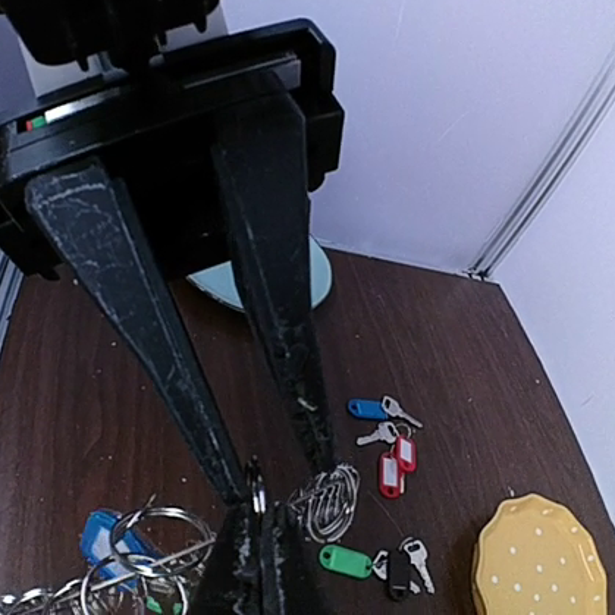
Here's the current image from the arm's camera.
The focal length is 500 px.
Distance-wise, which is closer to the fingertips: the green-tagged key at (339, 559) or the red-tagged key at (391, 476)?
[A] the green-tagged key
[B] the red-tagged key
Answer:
A
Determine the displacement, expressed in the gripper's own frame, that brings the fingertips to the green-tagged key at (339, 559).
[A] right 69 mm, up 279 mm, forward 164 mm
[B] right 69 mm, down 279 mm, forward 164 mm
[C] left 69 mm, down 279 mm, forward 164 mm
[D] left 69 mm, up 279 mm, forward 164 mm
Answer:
B
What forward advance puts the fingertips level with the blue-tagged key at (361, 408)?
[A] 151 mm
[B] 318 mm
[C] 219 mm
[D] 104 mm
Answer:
B
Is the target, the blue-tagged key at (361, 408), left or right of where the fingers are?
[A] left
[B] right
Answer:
B
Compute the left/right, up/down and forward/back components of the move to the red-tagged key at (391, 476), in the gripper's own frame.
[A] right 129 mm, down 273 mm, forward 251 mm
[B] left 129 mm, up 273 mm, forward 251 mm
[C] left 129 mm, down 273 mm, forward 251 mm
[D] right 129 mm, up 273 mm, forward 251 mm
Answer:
A
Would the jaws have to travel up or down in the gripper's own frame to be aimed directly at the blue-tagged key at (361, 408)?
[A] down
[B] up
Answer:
A
